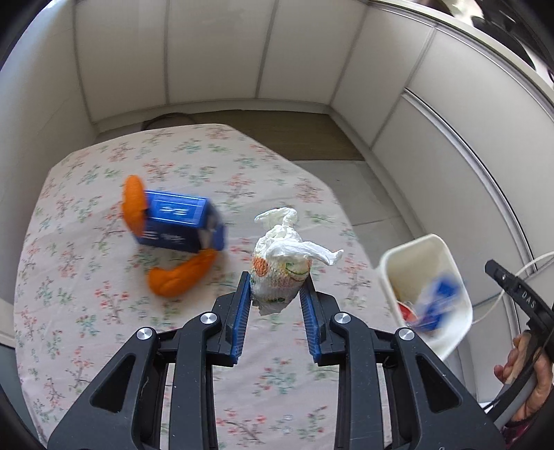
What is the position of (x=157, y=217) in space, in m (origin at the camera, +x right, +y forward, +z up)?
(-0.131, 0.206, 0.010)

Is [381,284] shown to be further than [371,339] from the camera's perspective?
Yes

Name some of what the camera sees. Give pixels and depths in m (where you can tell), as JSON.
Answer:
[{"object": "floral tablecloth", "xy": [87, 277]}, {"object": "small blue carton", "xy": [178, 222], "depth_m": 0.209}]

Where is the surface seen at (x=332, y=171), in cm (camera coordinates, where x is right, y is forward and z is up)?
(21.4, 79.5, 21.4)

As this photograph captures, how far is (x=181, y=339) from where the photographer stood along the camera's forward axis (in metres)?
0.061

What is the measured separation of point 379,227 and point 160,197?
2.263 ft

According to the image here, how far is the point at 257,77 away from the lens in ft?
2.471

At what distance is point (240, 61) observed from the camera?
665 millimetres

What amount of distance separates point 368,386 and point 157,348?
7.1 centimetres

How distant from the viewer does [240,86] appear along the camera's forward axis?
773 millimetres

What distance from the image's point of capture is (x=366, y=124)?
0.782 metres

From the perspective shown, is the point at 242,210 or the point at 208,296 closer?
the point at 208,296

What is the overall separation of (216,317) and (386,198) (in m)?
0.869

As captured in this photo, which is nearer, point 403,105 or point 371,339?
point 371,339

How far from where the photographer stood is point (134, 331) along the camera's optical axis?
0.601 ft

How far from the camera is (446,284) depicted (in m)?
0.346

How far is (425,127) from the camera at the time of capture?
1.711 feet

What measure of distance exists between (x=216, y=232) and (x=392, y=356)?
0.666ft
